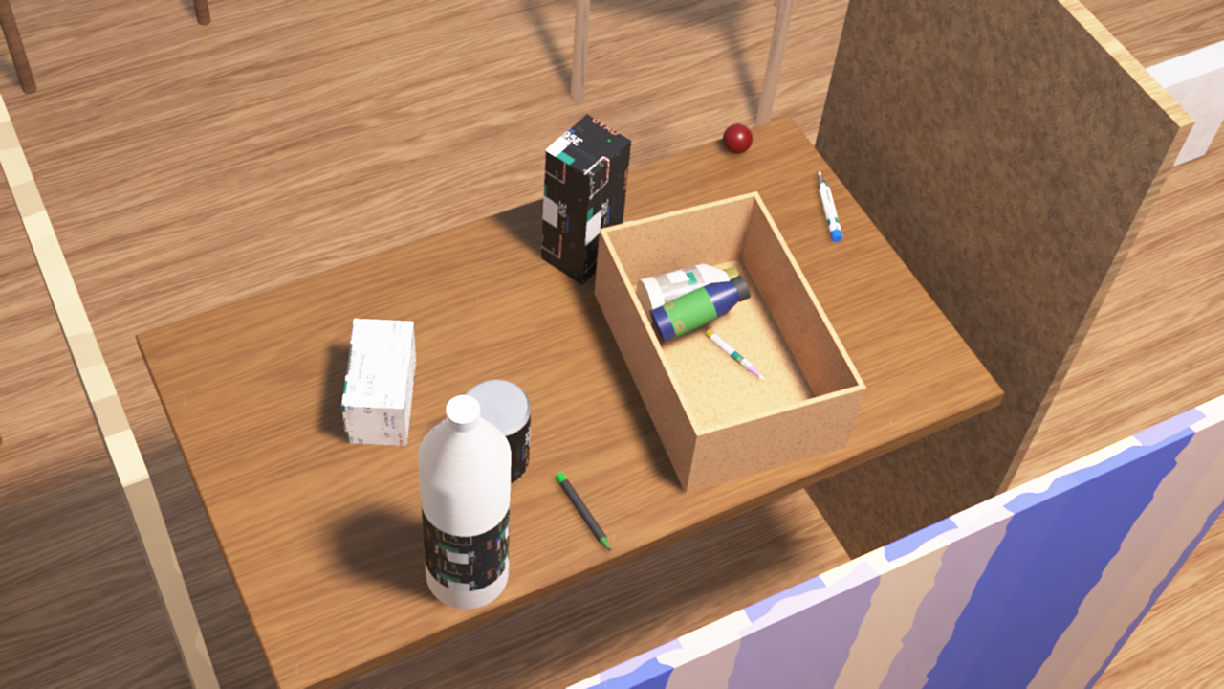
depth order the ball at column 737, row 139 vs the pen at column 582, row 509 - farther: the ball
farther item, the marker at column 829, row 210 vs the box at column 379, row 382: the marker
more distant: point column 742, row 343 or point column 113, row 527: point column 113, row 527
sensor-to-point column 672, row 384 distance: 1.7m
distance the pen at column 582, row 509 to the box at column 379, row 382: 0.3m
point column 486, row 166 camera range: 3.1m
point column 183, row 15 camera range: 3.3m
